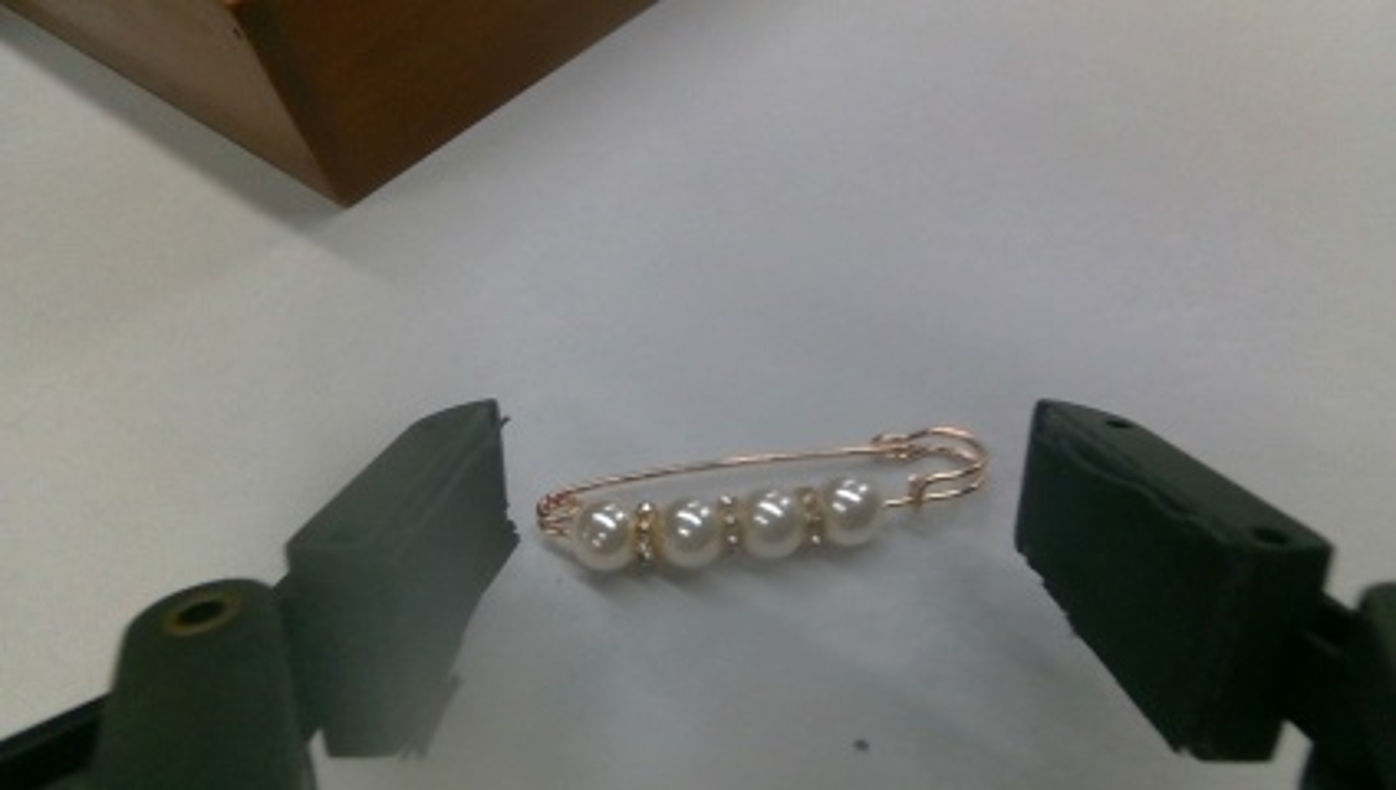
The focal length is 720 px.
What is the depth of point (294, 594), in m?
0.064
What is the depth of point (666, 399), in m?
0.137
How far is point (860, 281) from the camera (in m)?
0.153
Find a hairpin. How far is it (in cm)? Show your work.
Pixel: (778, 518)
Edges: (549, 536), (986, 474)
Size in the image = sqrt((986 - 549)**2 + (536 - 474)**2) = 441 px
True size ~ 7.6 cm
Distance = focal length * true size / size in the image = 720 * 7.6 / 441 = 12.4 cm
